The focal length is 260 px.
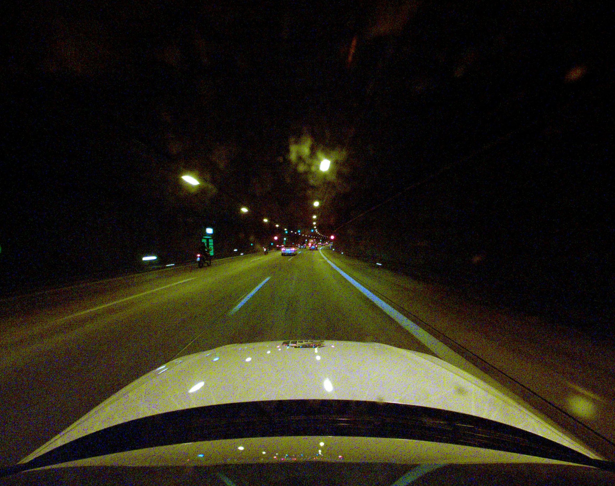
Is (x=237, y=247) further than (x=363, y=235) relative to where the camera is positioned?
Yes

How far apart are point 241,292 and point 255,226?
3920cm

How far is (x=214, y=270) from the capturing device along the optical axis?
49.8ft

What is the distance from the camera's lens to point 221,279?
11.4 metres

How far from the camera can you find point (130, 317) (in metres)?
5.47

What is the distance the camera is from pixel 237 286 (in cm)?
933

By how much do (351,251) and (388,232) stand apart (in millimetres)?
16511

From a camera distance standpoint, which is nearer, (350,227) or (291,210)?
(291,210)

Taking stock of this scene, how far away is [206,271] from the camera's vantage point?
15039 millimetres

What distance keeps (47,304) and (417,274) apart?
1277cm

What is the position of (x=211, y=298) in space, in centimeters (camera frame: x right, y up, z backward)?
(-270, -155, -723)

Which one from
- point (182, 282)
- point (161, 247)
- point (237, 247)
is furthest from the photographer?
point (237, 247)

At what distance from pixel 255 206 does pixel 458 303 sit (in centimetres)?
1908

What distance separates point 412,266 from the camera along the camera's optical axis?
13.9 meters

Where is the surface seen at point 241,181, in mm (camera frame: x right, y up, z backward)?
(-3670, 3349, -14269)

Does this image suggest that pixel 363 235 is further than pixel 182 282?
Yes

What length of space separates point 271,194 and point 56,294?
12680 mm

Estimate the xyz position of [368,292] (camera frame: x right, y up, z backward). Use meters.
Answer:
(1.90, -1.50, -8.11)

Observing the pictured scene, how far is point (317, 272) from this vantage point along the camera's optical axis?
14.1 metres

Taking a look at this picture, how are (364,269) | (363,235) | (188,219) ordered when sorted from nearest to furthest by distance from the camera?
(364,269)
(188,219)
(363,235)

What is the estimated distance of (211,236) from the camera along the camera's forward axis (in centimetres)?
2809

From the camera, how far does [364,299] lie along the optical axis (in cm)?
704

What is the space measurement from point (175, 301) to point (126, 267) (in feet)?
33.8
